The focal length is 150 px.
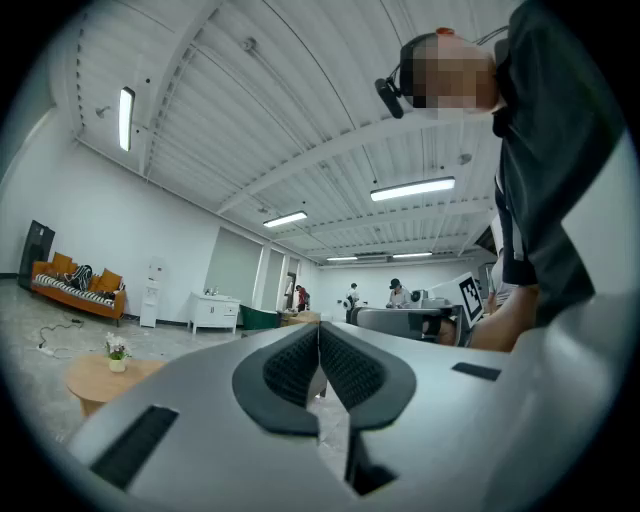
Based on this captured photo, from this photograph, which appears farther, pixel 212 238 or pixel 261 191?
pixel 212 238

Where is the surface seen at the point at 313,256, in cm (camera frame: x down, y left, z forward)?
(21.2, 16.4, 556.2)

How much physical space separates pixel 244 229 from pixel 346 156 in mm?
3480

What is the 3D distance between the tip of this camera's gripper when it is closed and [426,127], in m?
2.017

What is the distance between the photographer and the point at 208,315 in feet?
8.401

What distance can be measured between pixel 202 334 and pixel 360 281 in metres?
4.841

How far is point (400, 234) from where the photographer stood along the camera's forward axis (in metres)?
3.866

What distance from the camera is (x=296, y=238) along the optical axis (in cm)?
483.3

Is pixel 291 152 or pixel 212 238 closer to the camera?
pixel 291 152

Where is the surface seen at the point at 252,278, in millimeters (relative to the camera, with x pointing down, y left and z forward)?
(835, 1964, 4272)

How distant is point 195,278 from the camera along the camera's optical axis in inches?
111.73

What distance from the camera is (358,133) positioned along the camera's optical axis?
1420mm

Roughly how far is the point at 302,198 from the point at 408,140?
2.029m

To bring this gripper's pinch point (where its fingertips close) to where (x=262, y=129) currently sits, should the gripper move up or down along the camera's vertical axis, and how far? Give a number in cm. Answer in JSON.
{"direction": "up", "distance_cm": 153.9}

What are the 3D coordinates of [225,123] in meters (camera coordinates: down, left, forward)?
(-1.573, 1.138, 1.343)

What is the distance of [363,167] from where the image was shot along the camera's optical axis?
1.972 meters

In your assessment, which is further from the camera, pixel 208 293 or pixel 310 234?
pixel 310 234

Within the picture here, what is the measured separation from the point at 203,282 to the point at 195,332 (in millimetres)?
1164

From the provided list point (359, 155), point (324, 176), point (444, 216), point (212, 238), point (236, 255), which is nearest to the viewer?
point (359, 155)

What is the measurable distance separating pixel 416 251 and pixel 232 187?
5.406m

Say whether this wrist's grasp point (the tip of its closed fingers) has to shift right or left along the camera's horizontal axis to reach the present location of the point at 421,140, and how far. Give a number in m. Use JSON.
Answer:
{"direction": "right", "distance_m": 1.269}

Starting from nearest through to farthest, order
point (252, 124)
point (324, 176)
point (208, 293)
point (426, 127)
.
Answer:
point (426, 127) → point (252, 124) → point (324, 176) → point (208, 293)

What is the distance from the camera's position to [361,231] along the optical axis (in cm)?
394.3

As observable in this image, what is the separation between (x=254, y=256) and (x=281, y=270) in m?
1.257

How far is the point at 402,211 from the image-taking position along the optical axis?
283.1 cm

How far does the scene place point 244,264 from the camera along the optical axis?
4.077 m

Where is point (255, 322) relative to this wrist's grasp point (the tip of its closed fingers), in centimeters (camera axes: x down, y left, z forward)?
(173.2, 155.6, 326.3)
